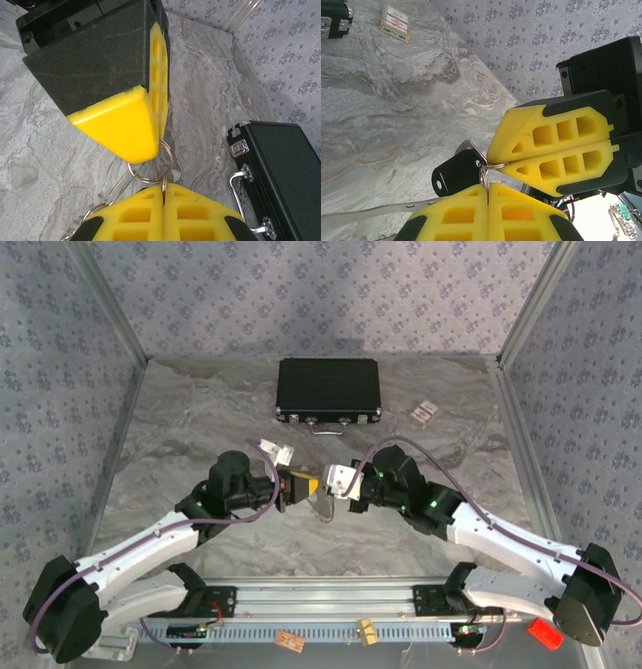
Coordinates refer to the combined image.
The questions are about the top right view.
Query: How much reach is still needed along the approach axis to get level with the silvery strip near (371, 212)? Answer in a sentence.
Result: Along the gripper's pointing direction, the silvery strip near (371, 212) lies ahead of the fingertips by 9.2 cm.
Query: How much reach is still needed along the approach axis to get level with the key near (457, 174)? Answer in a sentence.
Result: Along the gripper's pointing direction, the key near (457, 174) lies ahead of the fingertips by 1.7 cm.
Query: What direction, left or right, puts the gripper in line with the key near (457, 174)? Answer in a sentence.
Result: With the gripper as reference, the key near (457, 174) sits to the left.
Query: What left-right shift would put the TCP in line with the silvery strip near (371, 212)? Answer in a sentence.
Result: The lateral offset of the silvery strip near (371, 212) from the gripper fingertips is 13.6 cm to the left.
